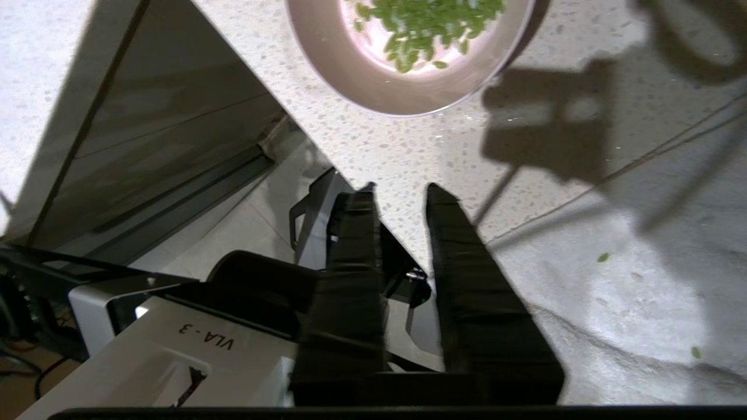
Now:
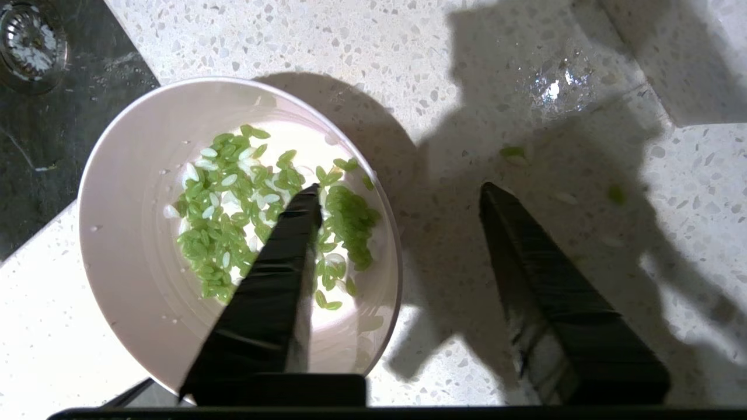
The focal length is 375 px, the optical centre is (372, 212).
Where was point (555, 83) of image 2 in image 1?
out of view
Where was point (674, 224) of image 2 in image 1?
out of view
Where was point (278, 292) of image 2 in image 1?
on the gripper
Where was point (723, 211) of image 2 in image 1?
out of view
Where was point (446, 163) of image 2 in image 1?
out of view
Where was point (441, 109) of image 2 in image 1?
out of view
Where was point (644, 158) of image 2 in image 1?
out of view
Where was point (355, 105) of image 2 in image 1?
out of view
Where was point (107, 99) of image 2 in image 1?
out of view
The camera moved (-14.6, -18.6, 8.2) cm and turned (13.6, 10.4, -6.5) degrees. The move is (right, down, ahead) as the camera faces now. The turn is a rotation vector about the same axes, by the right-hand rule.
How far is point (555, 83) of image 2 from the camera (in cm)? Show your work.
Same point in image 1: out of view, so can't triangulate
Depth ≈ 13.7 cm
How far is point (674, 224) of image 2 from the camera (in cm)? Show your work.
Same point in image 1: out of view, so can't triangulate
Depth ≈ 13.8 cm
